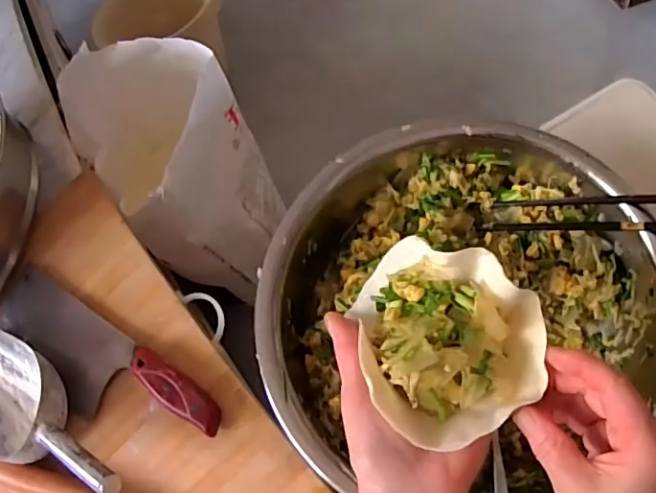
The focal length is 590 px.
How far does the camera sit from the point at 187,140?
2.109ft

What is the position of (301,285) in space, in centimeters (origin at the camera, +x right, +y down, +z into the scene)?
(-2.1, 3.1, 47.8)

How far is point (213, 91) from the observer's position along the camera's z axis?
66.7 cm

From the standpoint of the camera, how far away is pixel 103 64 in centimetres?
69.0

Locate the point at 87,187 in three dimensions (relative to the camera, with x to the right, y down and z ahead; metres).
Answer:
(-0.276, -0.074, 0.631)

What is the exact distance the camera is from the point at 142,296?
555mm

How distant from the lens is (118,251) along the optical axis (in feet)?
1.91

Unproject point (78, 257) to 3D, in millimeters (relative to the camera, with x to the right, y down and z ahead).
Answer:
(-266, 3, 587)

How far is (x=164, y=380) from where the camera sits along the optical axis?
488 mm

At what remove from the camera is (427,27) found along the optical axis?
4.214ft

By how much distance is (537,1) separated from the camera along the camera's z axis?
49.89 inches

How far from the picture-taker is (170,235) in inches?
28.15
